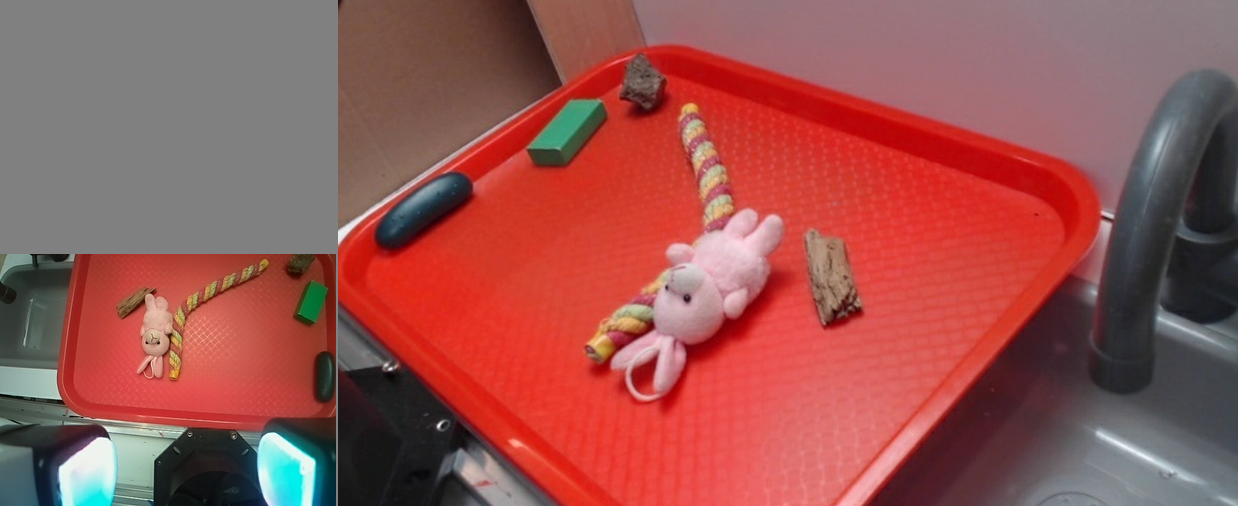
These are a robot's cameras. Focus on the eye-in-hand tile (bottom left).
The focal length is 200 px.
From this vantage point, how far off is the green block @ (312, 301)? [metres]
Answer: 0.277 meters.
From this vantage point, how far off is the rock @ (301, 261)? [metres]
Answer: 0.276 meters.
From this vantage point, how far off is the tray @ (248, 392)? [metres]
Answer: 0.278 meters.
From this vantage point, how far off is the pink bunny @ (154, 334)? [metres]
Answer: 0.257 meters.
